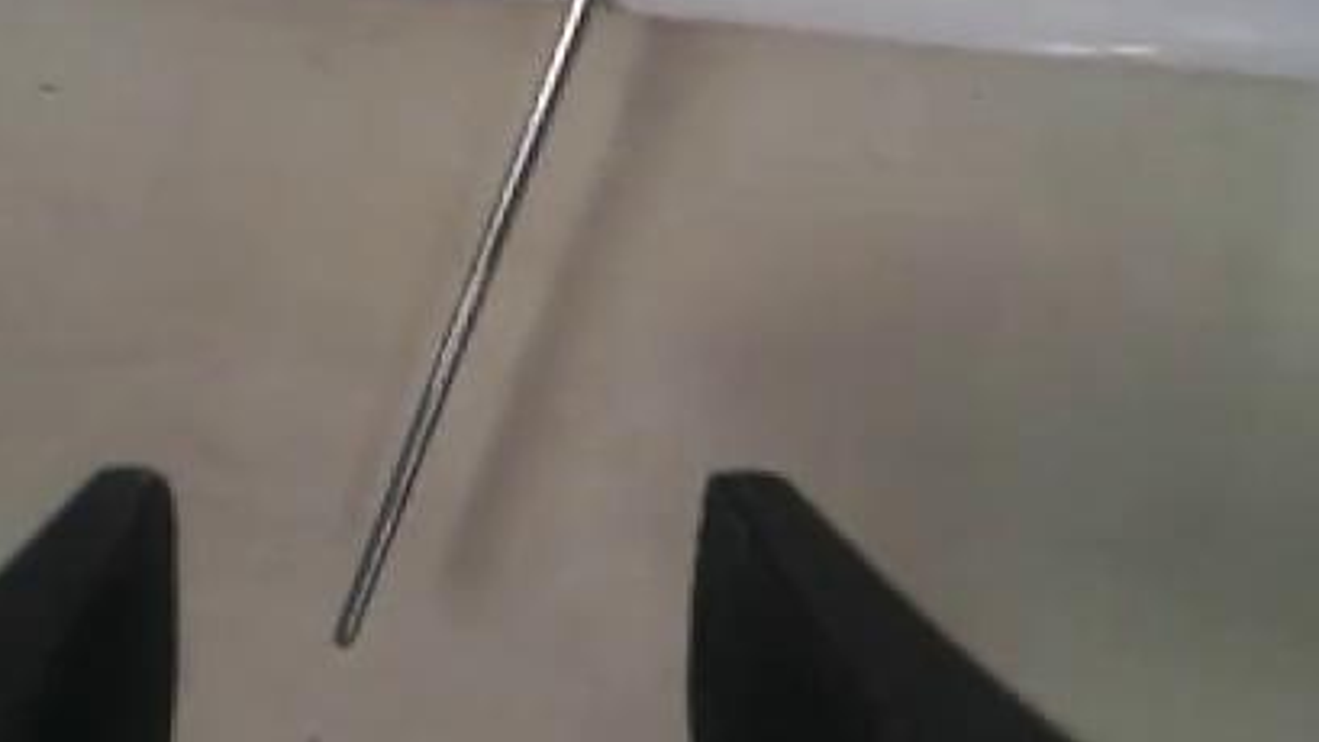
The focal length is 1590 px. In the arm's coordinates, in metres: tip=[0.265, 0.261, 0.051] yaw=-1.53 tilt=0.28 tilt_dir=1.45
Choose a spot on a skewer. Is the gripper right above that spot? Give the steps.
Skewer: pixel (511, 198)
Going straight down, the gripper lands at: (587, 281)
Offset right in the image ≈ -0.009 m
Offset up in the image ≈ 0.009 m
Image right, in the arm's axes = (cos(yaw), sin(yaw)) = (cos(-1.53), sin(-1.53)) = (0.041, -0.999)
Image up, in the arm's axes = (-sin(yaw), cos(yaw)) = (0.999, 0.041)
Move = offset right × image right + offset up × image up = -0.009 × (0.041, -0.999) + 0.009 × (0.999, 0.041) = (0.009, 0.009) m
Goal = tip + move = (0.265, 0.261) + (0.009, 0.009) = (0.274, 0.270) m
Distance to move = √(0.009² + 0.009²) = 0.013 m
Lined up (within 0.02 m)? 0.013 < 0.02, so yes
